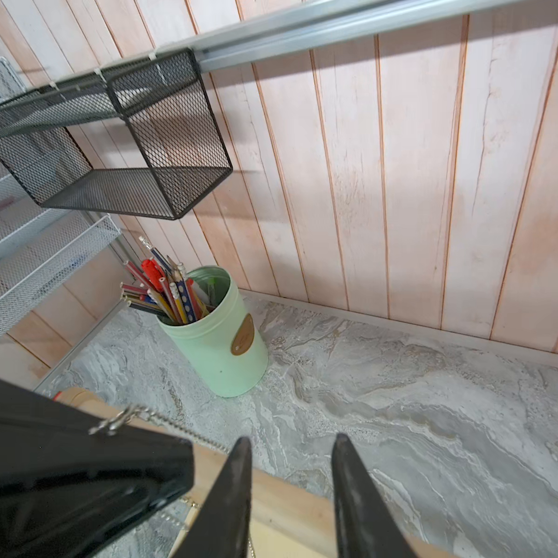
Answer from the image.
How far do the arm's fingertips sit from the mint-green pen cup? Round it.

It measures 32 cm.

